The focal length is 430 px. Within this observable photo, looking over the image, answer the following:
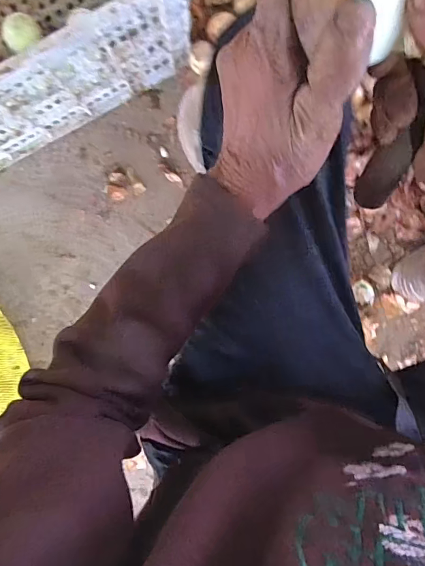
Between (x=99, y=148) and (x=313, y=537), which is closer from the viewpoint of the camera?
(x=313, y=537)

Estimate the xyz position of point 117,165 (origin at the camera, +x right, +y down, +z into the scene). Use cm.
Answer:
(-16.9, -20.8, 77.5)

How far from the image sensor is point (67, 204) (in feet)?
2.571

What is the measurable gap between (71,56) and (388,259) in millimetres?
610

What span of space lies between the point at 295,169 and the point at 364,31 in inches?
2.78

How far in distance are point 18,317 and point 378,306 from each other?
68.7 centimetres

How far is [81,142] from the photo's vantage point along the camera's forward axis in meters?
0.771

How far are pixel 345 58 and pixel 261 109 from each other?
47 millimetres

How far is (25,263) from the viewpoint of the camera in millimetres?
803

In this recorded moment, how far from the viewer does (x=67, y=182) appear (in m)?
0.776

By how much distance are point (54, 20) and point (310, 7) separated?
70.7cm

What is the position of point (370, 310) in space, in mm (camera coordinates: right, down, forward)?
(300, 52, 806)

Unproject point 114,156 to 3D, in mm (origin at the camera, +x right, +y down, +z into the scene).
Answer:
(-174, -224, 772)

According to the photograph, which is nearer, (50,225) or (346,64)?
(346,64)

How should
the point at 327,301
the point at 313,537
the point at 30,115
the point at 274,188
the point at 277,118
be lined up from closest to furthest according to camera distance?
the point at 313,537 → the point at 277,118 → the point at 274,188 → the point at 327,301 → the point at 30,115

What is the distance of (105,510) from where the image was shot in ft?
0.680

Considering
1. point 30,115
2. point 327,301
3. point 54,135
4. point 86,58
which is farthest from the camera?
point 54,135

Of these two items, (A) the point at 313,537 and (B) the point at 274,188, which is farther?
(B) the point at 274,188

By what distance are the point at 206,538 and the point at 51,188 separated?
72.1 centimetres

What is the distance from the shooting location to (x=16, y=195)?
0.776 m

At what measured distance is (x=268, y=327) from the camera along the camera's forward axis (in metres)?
0.361

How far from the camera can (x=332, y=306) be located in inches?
14.68

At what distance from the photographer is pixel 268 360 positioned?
362mm
